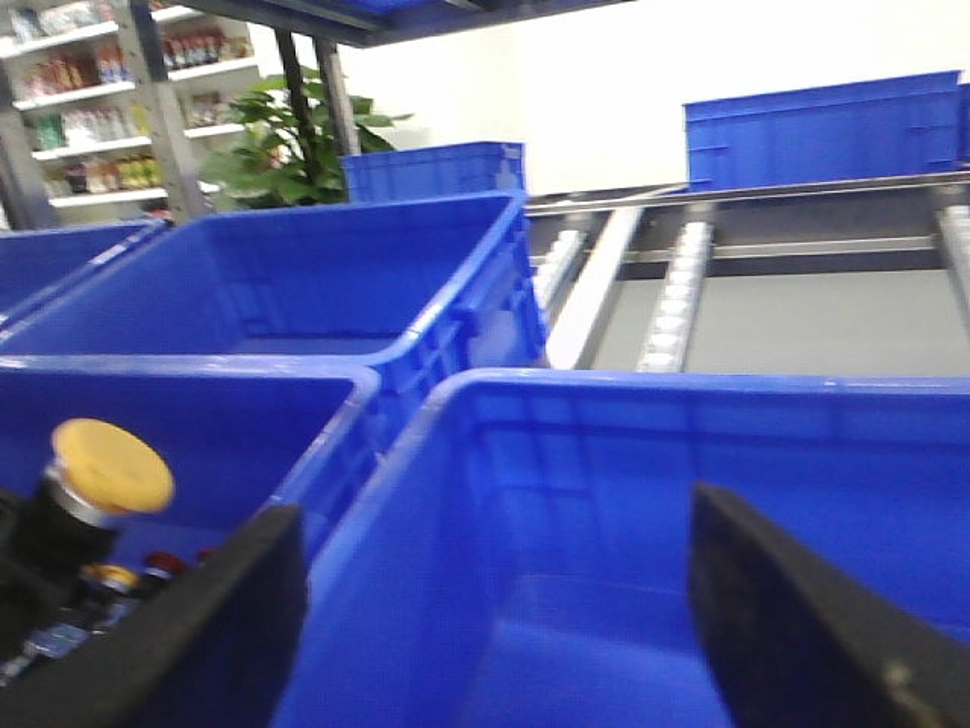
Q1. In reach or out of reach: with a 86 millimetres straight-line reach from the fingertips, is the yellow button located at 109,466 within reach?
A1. No

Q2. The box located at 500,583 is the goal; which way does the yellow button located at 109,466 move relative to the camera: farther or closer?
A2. Farther

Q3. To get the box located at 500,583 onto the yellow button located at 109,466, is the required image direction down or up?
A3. Up

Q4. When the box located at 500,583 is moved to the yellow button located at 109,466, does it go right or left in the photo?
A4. Left

